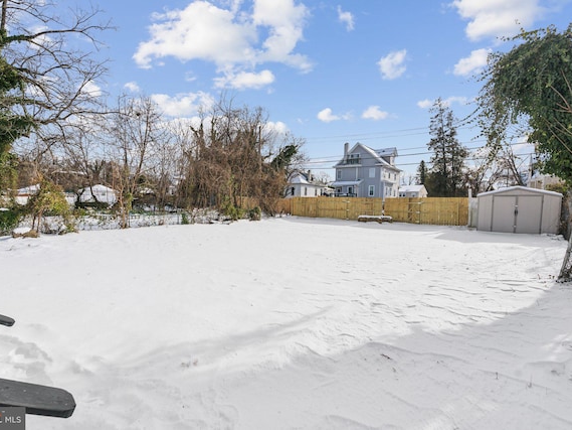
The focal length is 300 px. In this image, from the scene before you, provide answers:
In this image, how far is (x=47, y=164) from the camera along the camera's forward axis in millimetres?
13119

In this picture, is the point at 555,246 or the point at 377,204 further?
the point at 377,204

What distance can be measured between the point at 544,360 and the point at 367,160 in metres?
32.0

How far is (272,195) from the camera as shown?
18405mm

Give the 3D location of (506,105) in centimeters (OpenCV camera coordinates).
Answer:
(360, -180, 508)

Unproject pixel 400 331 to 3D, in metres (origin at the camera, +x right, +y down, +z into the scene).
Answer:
(1.17, 1.20, 3.16)

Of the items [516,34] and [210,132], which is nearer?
[516,34]

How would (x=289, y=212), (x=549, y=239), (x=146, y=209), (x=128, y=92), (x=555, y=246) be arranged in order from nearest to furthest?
(x=555, y=246), (x=549, y=239), (x=128, y=92), (x=146, y=209), (x=289, y=212)

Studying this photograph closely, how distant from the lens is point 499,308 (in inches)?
151

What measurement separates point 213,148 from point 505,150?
12945 mm

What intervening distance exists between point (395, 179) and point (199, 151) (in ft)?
86.2

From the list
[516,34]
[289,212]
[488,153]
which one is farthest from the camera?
[289,212]

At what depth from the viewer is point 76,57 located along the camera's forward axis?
9429 mm

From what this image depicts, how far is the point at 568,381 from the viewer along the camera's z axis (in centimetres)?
234

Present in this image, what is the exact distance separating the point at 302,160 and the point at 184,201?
17.1 m

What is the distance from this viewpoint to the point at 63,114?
9.75 m

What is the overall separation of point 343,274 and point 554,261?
16.5ft

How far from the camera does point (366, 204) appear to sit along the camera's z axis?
1884 centimetres

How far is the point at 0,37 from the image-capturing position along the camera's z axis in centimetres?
887

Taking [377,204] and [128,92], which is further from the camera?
[377,204]

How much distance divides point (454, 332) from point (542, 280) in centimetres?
320

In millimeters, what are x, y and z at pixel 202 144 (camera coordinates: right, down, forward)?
(-4501, -3776, 16122)

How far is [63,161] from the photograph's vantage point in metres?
15.2
